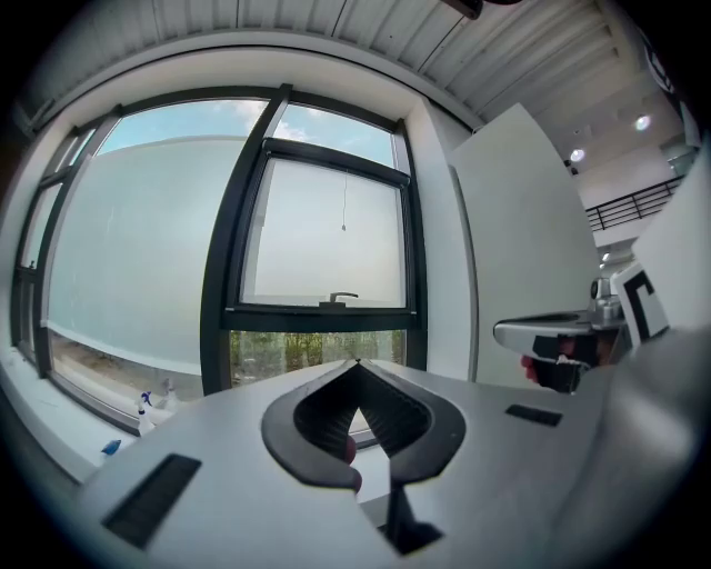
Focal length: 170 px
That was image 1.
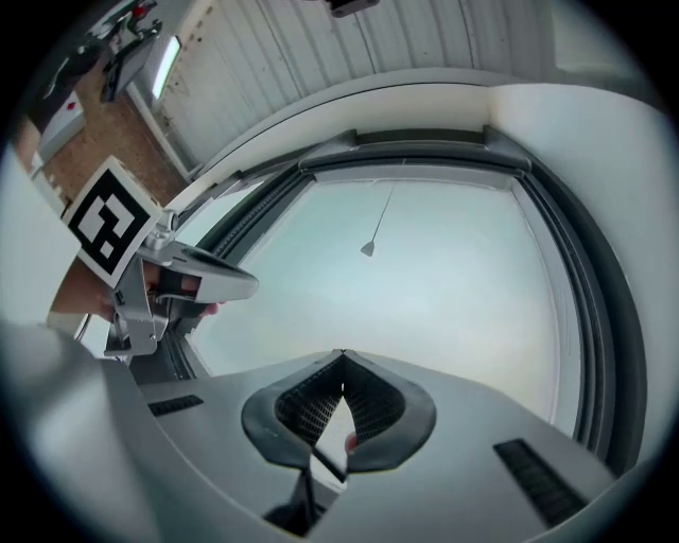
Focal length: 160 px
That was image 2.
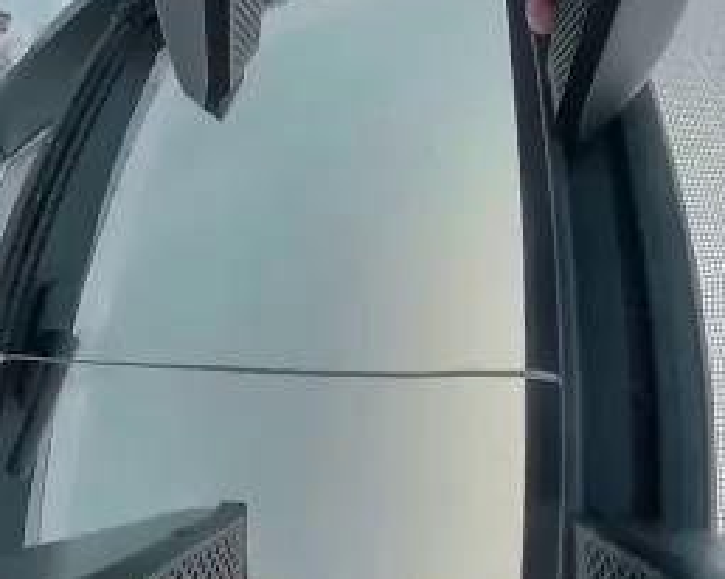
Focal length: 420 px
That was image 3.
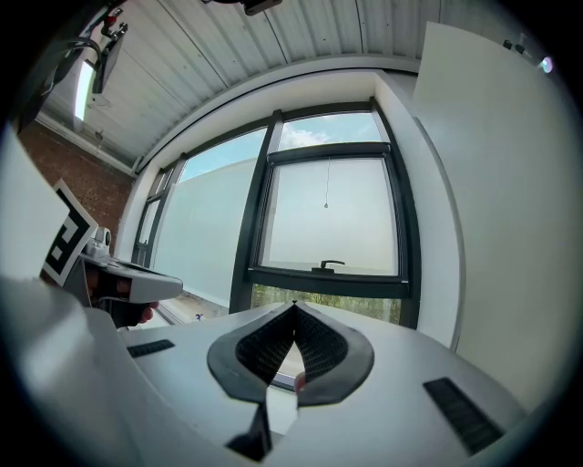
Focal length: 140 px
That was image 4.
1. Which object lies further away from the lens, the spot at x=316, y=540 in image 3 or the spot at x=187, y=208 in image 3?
The spot at x=187, y=208 in image 3 sits farther back.
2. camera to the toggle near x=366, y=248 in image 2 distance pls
About 0.338 m from the camera.
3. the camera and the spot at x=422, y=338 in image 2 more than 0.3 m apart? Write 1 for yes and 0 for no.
0
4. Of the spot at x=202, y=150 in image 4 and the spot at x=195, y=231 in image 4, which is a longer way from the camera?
The farther one is the spot at x=202, y=150 in image 4.
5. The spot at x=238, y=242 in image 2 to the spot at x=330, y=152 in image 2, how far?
About 0.707 m.
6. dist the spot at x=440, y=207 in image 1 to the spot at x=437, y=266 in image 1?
My estimate is 0.301 m.
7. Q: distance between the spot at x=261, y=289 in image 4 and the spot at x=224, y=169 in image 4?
Roughly 1.148 m.
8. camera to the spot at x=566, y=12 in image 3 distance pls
The camera is 0.090 m from the spot at x=566, y=12 in image 3.
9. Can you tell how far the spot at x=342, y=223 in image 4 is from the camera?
I'd say 0.756 m.
